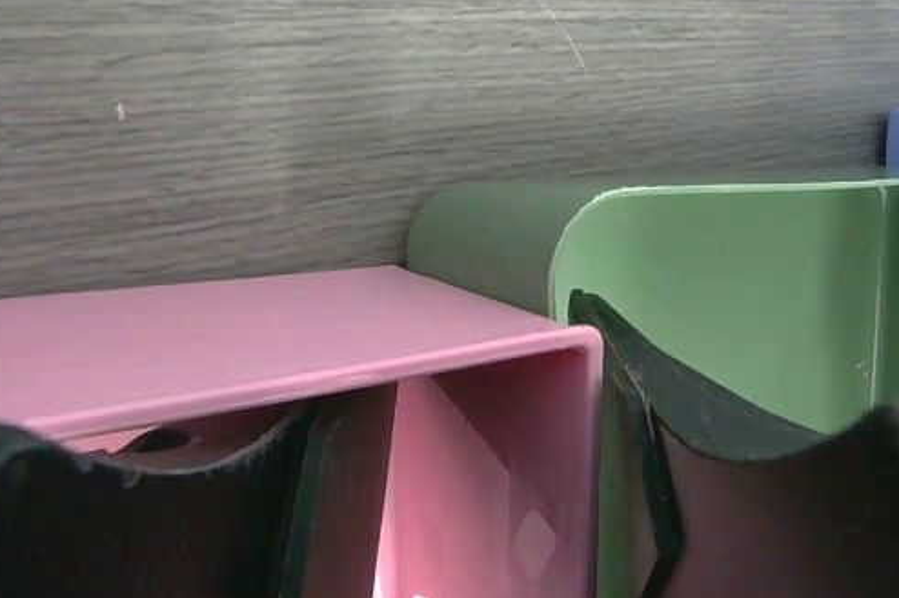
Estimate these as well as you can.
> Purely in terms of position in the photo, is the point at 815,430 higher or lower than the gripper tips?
lower
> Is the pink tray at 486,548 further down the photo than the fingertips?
yes
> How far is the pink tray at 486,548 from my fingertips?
47 mm
